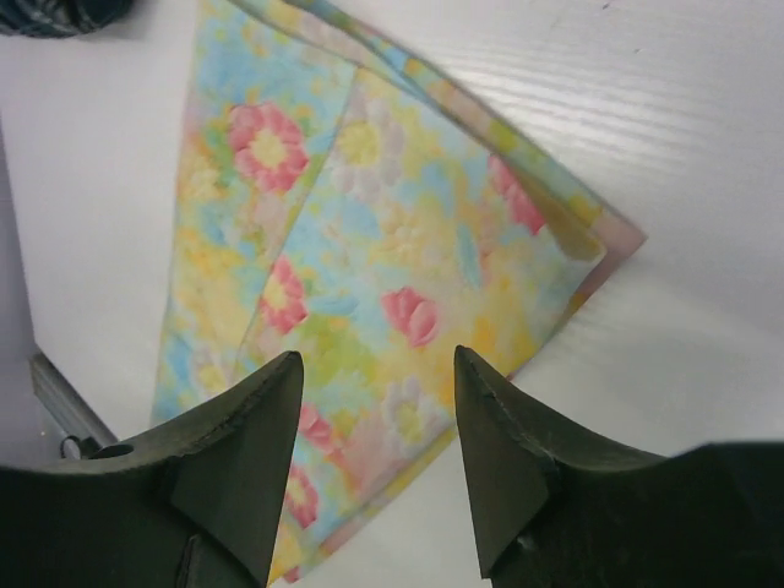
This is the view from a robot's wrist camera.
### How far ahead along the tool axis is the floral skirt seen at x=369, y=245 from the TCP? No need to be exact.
9cm

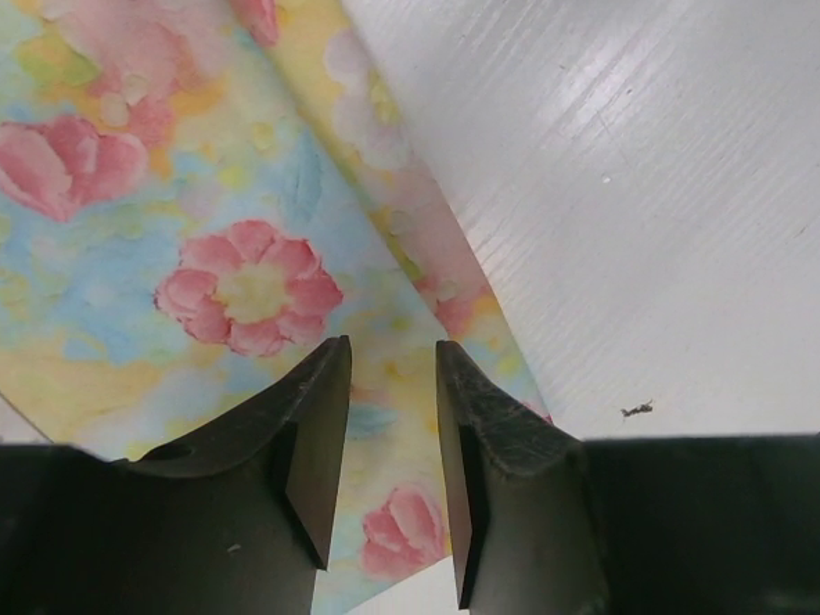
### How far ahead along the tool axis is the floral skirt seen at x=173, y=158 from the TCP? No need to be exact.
5cm

